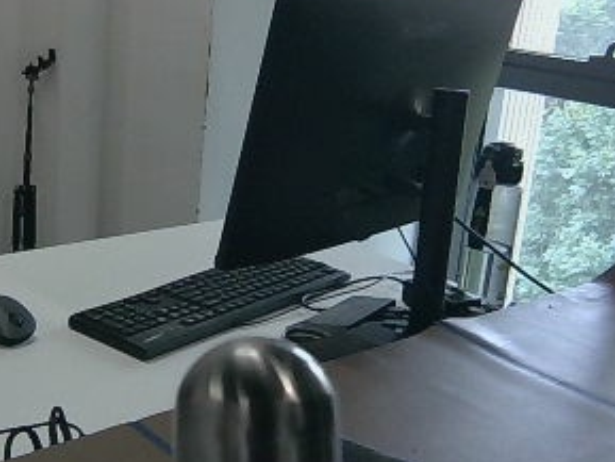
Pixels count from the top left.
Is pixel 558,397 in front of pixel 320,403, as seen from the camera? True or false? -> False
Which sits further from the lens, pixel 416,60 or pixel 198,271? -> Pixel 198,271
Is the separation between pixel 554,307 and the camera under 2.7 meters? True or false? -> True
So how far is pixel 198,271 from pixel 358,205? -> 0.37 meters
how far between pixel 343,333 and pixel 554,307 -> 0.25 meters
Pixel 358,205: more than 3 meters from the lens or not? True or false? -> False
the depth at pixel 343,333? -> 1.19 meters
